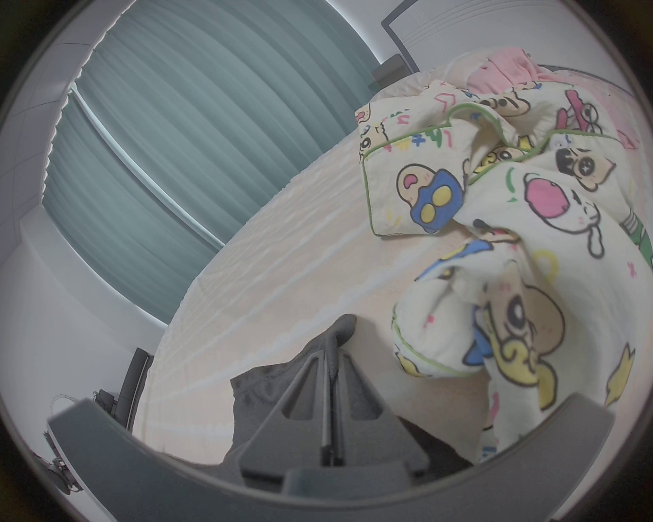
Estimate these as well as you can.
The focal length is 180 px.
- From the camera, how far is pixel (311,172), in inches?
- I'd estimate 24.9 inches.
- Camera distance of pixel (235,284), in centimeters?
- It's 37.3 centimeters away.
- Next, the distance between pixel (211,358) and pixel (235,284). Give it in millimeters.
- ~173 millimeters
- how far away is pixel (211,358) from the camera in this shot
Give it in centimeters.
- Roughly 23.7 centimeters from the viewpoint.
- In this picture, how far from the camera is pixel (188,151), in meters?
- 0.893 meters or so.
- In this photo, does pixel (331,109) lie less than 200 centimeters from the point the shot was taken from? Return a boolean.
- true
